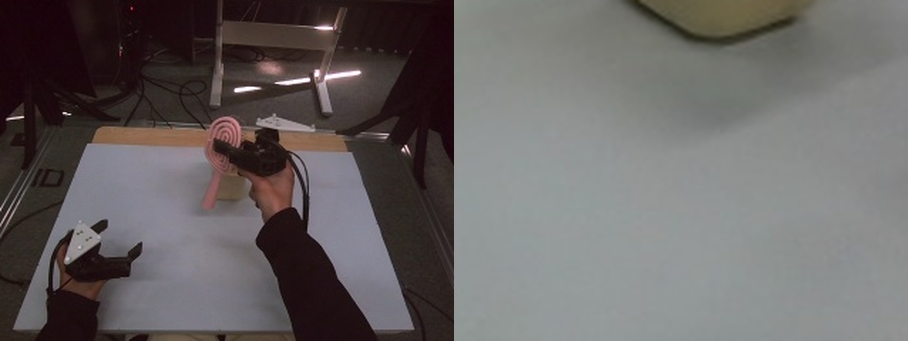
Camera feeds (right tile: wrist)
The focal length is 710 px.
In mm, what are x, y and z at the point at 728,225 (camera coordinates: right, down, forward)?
(14, 19, 245)

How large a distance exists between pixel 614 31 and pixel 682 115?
0.07m

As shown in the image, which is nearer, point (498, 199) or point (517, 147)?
point (498, 199)

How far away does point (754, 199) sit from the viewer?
257 millimetres

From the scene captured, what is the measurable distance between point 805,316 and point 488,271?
0.314 feet

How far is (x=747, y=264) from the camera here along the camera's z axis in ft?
0.76

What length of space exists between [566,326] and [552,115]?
10.4 centimetres

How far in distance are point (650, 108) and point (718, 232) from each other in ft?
0.24

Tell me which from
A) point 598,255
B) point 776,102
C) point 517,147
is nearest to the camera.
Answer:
point 598,255

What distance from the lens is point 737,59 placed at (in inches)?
13.09

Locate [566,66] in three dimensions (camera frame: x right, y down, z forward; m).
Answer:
(-0.051, -0.046, 0.307)

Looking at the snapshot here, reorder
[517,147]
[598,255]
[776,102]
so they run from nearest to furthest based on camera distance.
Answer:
[598,255] < [517,147] < [776,102]

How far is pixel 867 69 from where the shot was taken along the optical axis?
0.34 meters

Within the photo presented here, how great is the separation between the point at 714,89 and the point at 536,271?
130 mm

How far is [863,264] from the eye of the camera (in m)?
0.24

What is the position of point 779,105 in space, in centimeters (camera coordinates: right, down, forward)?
(3.9, -2.7, 30.7)

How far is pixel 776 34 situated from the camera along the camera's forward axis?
1.168 feet

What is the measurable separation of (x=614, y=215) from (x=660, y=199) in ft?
0.06

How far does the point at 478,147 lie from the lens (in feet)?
0.83

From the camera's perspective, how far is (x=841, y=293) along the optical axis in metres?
0.23

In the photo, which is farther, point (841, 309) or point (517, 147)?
point (517, 147)

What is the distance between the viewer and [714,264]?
9.02 inches
